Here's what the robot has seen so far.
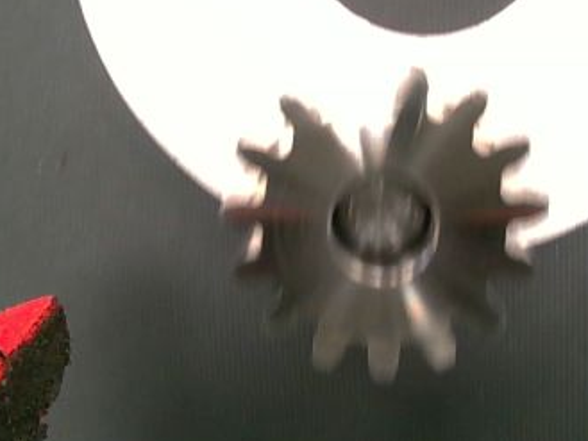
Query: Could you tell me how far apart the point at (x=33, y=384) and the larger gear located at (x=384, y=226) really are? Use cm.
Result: 5.3 cm
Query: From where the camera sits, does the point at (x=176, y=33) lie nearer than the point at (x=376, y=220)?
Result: nope
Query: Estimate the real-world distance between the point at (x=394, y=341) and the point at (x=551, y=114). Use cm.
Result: 5.6 cm
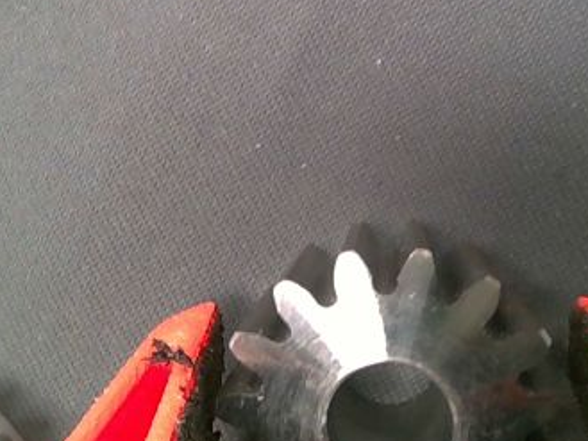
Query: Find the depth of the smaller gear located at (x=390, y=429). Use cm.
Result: 9.2 cm
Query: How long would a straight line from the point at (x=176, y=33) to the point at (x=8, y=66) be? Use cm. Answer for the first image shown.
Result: 3.8 cm
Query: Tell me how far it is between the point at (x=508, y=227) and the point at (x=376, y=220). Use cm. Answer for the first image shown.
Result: 2.0 cm
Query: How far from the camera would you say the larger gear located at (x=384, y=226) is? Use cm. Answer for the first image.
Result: 10.6 cm
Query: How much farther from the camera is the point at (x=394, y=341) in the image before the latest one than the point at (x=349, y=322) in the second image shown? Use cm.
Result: 2.3 cm
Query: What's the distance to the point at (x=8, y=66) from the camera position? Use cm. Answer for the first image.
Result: 14.2 cm
